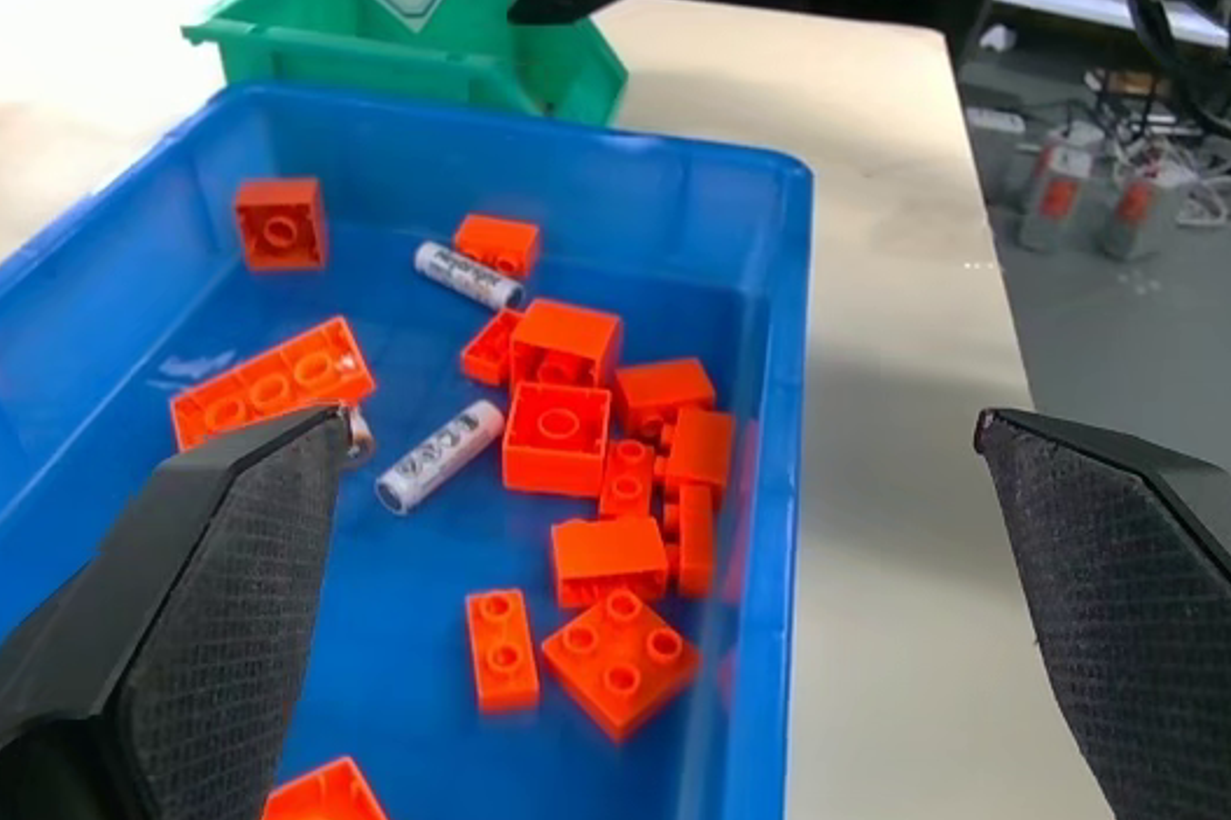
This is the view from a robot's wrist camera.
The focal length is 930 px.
Would light from a torch held at the battery seen at column 433, row 463 have to travel left or right across the picture to reach the orange block seen at column 620, row 662? -> right
If this picture were rotated 180 degrees, would the orange block seen at column 620, row 662 end up to the left or right of the battery seen at column 433, row 463? -> left
